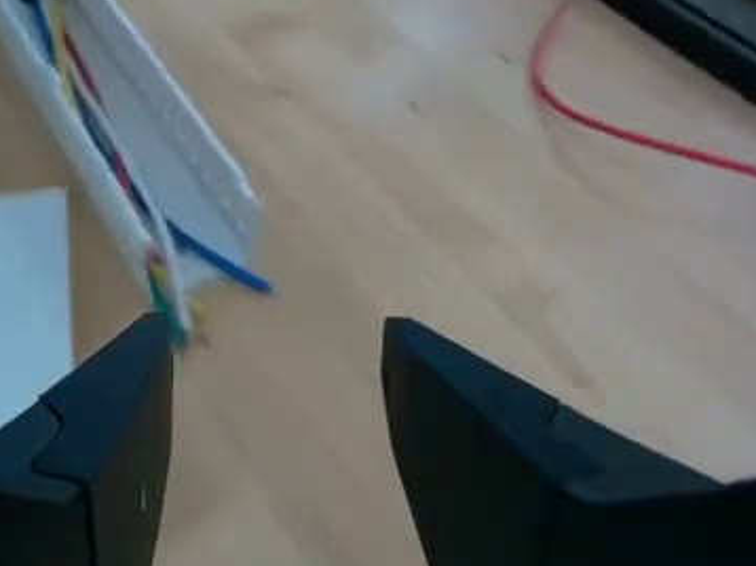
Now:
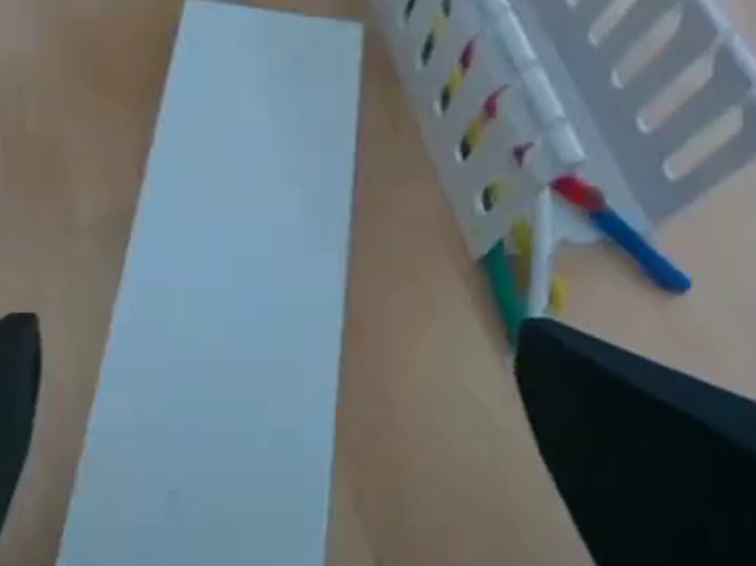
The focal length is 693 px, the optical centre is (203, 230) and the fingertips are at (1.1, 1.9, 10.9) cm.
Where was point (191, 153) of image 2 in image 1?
out of view
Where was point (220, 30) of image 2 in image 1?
out of view
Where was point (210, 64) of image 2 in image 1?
out of view
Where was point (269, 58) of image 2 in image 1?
[12, 222]
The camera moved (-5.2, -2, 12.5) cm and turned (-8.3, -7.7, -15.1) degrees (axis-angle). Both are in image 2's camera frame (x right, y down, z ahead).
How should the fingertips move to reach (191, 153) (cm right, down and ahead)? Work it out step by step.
In image 1: out of view, so can't triangulate
Depth by eye ≈ 17.0 cm
Right of the camera = (x - centre x) × depth / focal length = (191 - 203) × 17.0 / 693 = -0.3 cm
Down from the camera = (y - centre y) × depth / focal length = (153 - 230) × 17.0 / 693 = -1.9 cm
Offset = (right, down, depth) - fingertips = (-0.3, -1.9, 17.0) - (1.1, 1.9, 10.9) = (-1.4, -3.8, 6.1) cm
Between the fingers? no
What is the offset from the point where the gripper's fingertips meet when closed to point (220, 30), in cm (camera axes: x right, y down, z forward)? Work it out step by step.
In image 1: out of view, so can't triangulate
Depth by eye ≈ 18.8 cm
Right of the camera = (x - centre x) × depth / focal length = (220 - 203) × 18.8 / 693 = 0.5 cm
Down from the camera = (y - centre y) × depth / focal length = (30 - 230) × 18.8 / 693 = -5.4 cm
Offset = (right, down, depth) - fingertips = (0.5, -5.4, 18.8) - (1.1, 1.9, 10.9) = (-0.6, -7.3, 7.9) cm
Between the fingers? no
